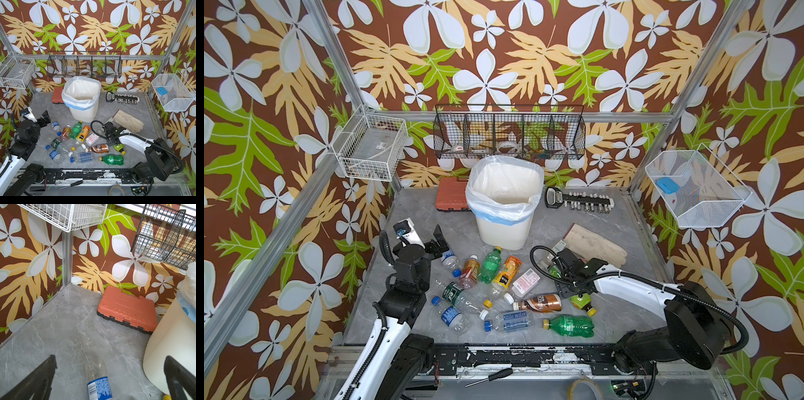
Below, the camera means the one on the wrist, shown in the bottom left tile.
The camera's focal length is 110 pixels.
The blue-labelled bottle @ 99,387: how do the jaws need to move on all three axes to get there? 0.8 in to the left, 7.7 in down and 3.3 in forward.
